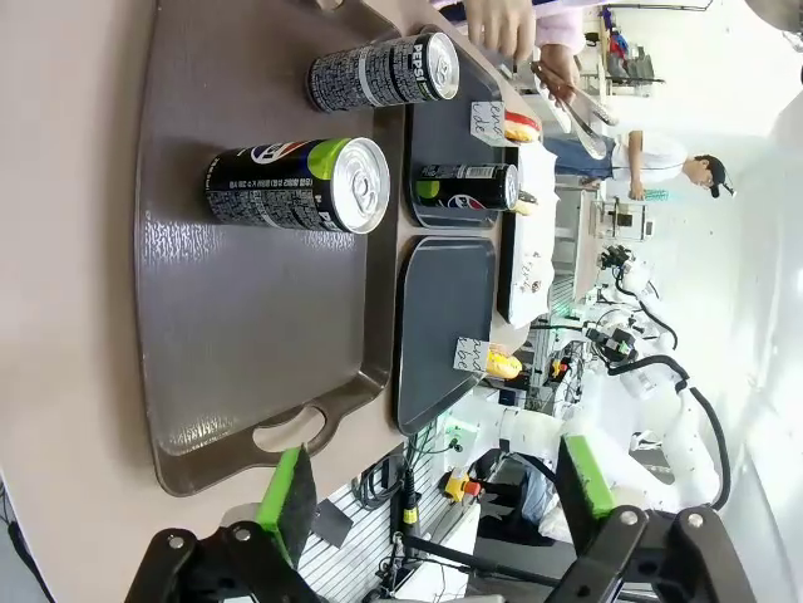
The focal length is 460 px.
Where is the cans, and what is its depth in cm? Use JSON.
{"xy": [301, 187], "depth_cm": 22.4}
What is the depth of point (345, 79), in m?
0.313
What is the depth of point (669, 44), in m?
3.651
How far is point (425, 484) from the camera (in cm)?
111.1
